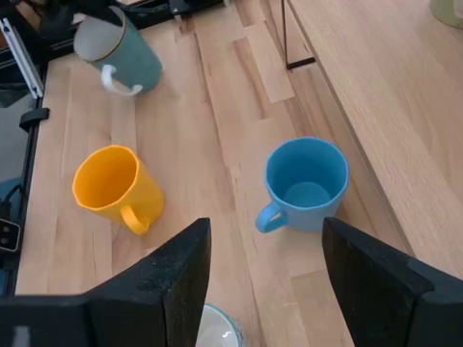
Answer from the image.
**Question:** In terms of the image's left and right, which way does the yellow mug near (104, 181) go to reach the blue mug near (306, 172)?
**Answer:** Right

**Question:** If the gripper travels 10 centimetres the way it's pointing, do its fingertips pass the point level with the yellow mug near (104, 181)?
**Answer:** No

